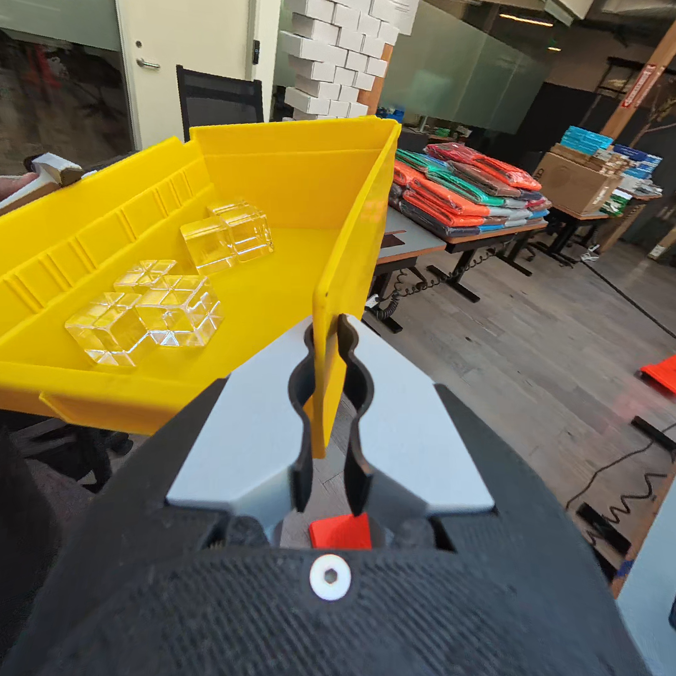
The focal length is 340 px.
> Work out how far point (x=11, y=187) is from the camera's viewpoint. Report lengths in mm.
Approximately 224 millimetres.
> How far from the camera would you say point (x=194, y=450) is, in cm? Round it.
Roughly 7 centimetres from the viewpoint.
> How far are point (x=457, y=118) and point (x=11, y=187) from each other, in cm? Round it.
Best guess: 593 centimetres.
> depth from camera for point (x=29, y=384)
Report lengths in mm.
Roughly 155 millimetres from the viewpoint.
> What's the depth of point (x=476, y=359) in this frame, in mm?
I'd say 2317 millimetres.
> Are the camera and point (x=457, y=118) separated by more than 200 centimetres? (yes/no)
yes
